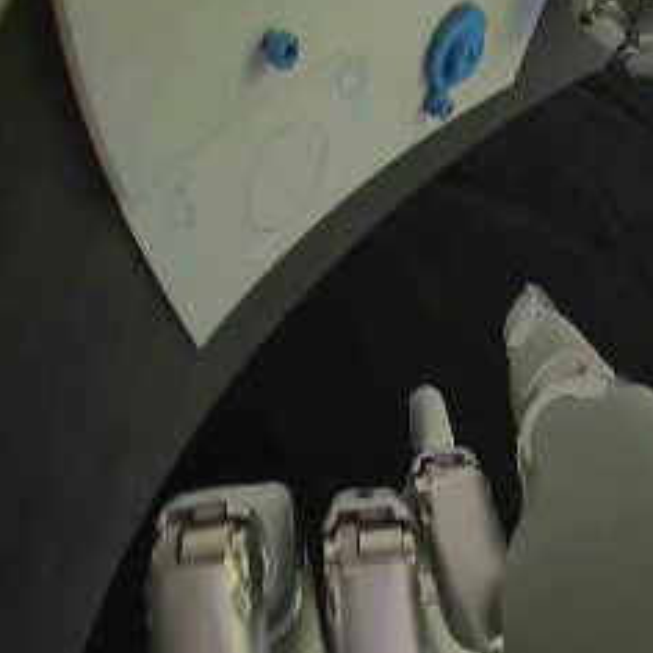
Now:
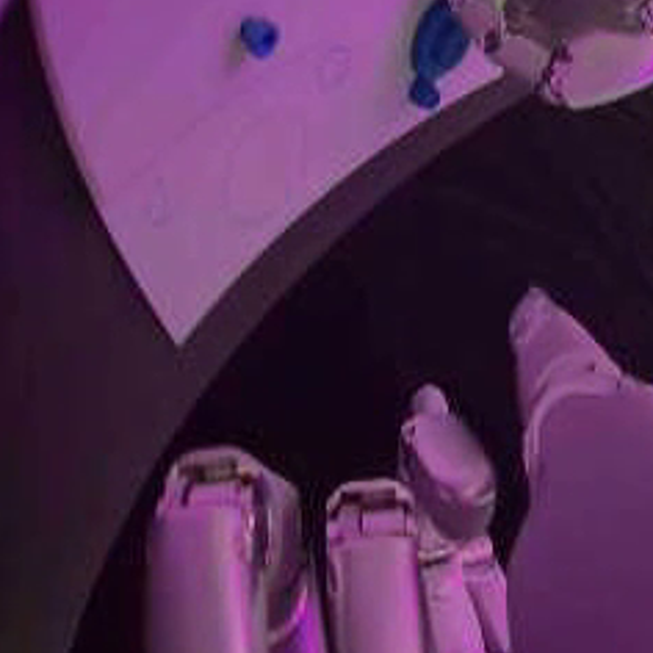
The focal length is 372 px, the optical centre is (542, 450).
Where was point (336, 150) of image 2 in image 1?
[353, 158]
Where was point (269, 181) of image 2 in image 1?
[291, 187]
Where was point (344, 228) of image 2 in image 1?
[360, 233]
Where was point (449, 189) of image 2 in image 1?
[462, 195]
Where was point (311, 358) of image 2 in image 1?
[328, 359]
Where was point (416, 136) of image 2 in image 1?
[431, 144]
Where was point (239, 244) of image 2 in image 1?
[261, 248]
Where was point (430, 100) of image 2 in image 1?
[443, 110]
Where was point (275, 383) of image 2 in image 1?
[294, 382]
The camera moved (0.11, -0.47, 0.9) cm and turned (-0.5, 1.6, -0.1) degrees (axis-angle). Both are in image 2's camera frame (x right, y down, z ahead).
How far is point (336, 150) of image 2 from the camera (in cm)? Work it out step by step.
Match in image 1: (353, 158)
Lens distortion: too large to triangulate
Depth by eye ≈ 20.7 cm
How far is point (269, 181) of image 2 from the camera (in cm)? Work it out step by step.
Match in image 1: (291, 187)
Lens distortion: too large to triangulate
Depth by eye ≈ 16.7 cm
